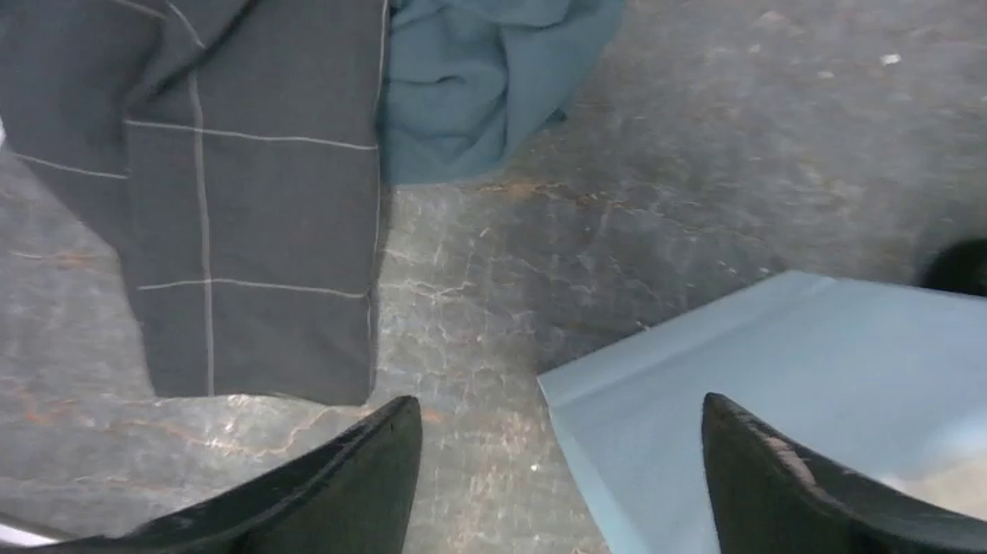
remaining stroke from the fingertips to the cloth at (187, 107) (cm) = 21
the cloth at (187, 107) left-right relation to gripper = left
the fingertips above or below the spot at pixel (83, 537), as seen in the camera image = above
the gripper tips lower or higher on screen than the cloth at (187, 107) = lower
